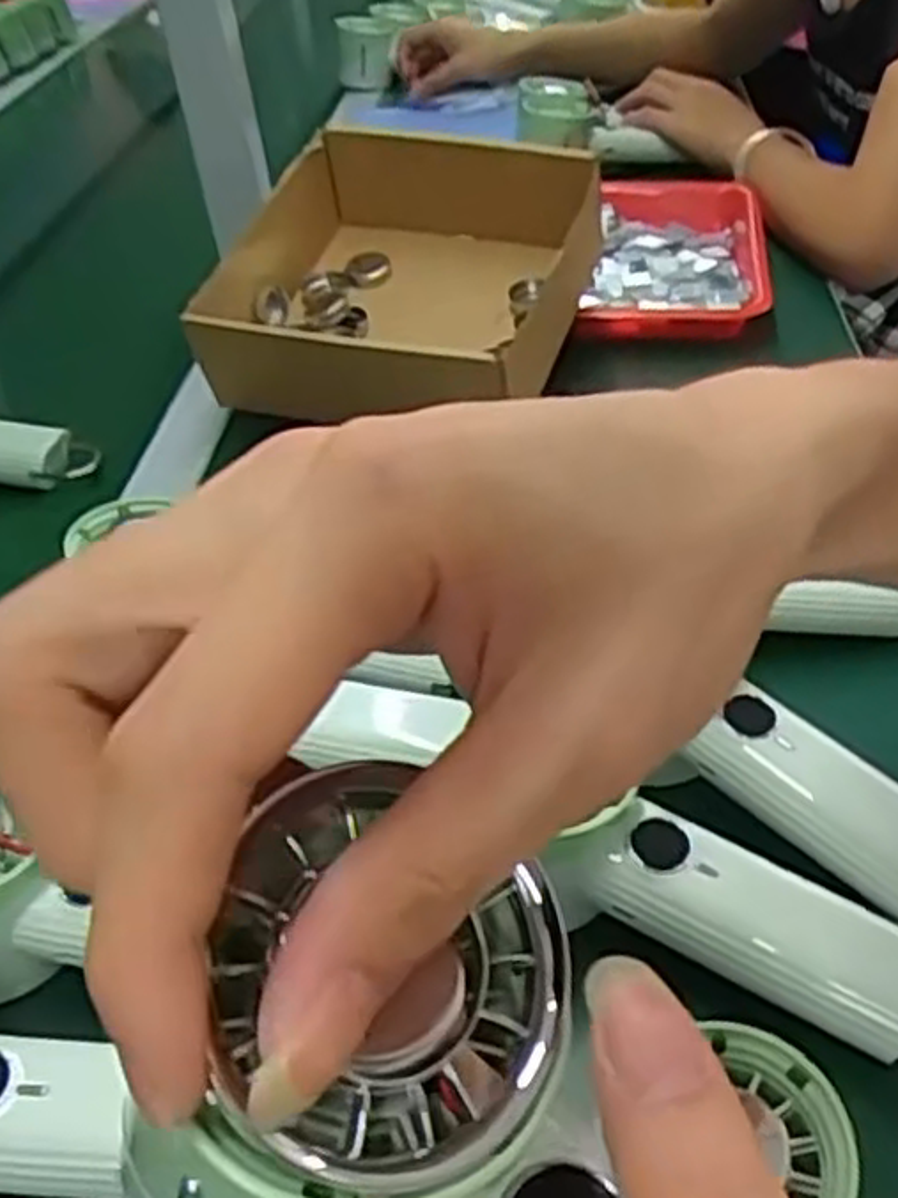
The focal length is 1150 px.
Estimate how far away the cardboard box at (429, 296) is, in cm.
73.0
